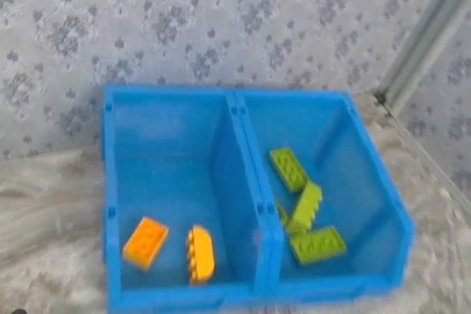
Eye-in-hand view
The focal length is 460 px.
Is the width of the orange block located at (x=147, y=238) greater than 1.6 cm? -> yes
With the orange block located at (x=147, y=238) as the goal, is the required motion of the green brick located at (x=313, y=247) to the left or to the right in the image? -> left
